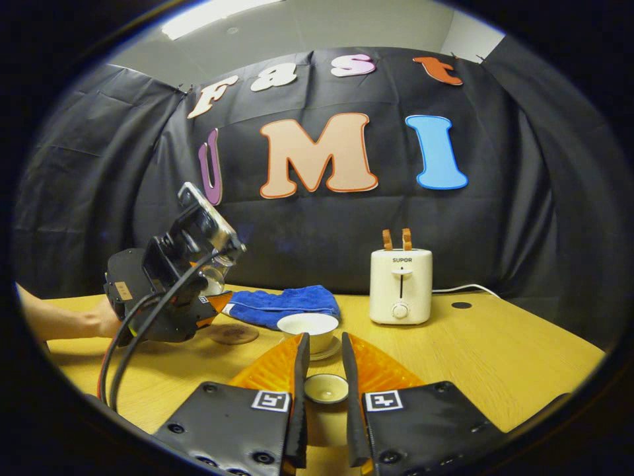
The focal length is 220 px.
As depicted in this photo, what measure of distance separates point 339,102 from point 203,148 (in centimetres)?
61.4

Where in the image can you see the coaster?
(232, 333)

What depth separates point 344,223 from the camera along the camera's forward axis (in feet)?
2.107

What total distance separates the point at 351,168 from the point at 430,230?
324 mm

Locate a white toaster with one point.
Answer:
(399,285)

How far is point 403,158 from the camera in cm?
57.9

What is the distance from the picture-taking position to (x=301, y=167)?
65.5 cm

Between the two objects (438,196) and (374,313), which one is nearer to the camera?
(374,313)

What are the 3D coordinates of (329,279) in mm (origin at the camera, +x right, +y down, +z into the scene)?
(41, 160, 695)

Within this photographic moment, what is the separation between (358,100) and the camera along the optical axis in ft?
2.017

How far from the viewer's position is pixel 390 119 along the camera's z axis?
584 mm

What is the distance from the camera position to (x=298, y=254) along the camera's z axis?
70.3cm

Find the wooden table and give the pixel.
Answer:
[500,350]

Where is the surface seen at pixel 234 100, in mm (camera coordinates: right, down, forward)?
(-414, -766, 770)

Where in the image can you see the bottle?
(211, 276)

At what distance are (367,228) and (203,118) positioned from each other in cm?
104.3

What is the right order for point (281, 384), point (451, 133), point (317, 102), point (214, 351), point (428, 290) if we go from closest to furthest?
point (281, 384), point (214, 351), point (428, 290), point (451, 133), point (317, 102)

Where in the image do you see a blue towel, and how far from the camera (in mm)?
(282, 305), 458 mm

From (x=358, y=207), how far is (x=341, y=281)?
28.0cm

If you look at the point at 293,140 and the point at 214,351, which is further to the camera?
the point at 293,140

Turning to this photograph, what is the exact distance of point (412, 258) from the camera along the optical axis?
0.367m

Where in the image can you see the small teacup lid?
[327,388]

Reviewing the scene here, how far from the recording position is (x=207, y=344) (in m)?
0.299
